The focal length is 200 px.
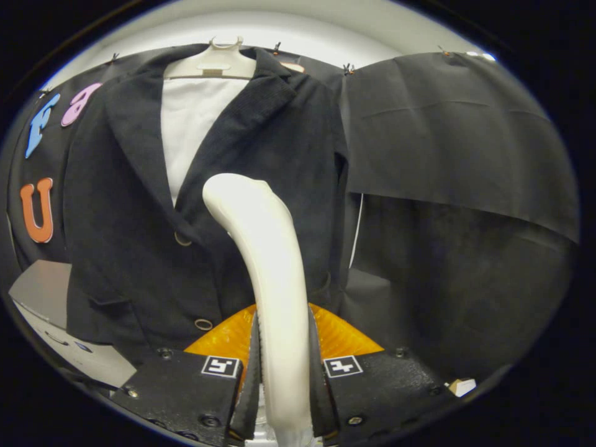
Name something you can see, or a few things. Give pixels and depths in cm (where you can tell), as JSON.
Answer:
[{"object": "steamer", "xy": [269, 267]}, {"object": "hanging jacket", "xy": [132, 236], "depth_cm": 15.2}]

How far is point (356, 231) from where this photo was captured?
0.888m

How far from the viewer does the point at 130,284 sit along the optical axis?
0.149 meters

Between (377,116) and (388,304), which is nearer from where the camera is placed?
(377,116)

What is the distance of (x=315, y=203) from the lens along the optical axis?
256 mm

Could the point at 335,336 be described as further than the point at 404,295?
No

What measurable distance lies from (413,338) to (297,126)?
92.9cm

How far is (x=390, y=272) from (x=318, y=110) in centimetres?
74.1

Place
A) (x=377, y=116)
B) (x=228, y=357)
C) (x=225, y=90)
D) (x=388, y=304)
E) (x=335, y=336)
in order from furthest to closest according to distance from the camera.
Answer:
(x=388, y=304) → (x=377, y=116) → (x=225, y=90) → (x=335, y=336) → (x=228, y=357)

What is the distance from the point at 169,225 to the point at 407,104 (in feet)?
2.635

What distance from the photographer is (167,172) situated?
0.159m

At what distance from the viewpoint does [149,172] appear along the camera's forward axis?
14.1 centimetres

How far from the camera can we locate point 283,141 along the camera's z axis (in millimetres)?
226

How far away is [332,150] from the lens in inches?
10.40

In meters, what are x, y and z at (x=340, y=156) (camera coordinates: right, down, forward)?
(0.064, -0.113, 0.278)

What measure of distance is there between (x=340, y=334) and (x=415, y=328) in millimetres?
802

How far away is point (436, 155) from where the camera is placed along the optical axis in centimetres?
46.6

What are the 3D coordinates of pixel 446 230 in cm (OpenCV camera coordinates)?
(49.1, 2.2, 52.6)
